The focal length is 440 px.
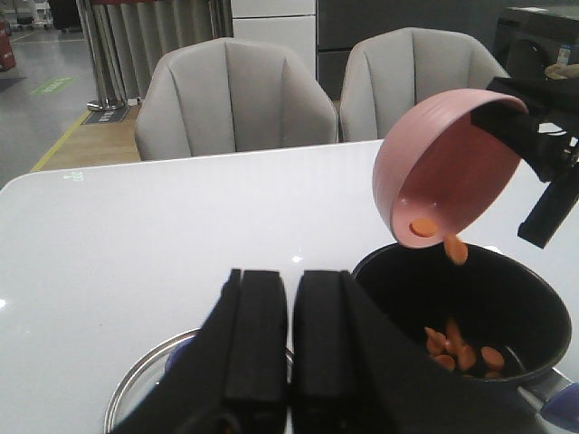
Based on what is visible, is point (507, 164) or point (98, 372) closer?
point (507, 164)

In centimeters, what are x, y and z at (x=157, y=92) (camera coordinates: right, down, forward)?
(-31.2, -25.1, 105.9)

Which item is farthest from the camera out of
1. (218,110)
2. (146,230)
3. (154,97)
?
(218,110)

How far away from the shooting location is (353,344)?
0.08 m

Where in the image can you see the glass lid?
(148, 383)

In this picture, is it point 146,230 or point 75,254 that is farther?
point 146,230

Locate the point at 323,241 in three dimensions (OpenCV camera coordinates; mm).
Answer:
(46, 59, 611)

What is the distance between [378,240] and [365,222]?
0.05 meters

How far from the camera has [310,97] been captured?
110.0cm

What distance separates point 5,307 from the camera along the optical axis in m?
0.52

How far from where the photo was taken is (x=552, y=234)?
13.06 inches

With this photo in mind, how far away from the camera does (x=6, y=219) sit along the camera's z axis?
69.8 cm

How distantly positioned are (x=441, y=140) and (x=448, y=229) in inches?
3.04

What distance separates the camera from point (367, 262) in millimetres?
417

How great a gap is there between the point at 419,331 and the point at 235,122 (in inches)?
33.10

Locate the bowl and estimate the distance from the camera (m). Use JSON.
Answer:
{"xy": [422, 227], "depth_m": 0.383}

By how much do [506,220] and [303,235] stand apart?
293 millimetres

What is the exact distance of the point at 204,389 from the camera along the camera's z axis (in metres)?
0.07

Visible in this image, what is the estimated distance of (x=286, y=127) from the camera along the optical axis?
1.14 meters
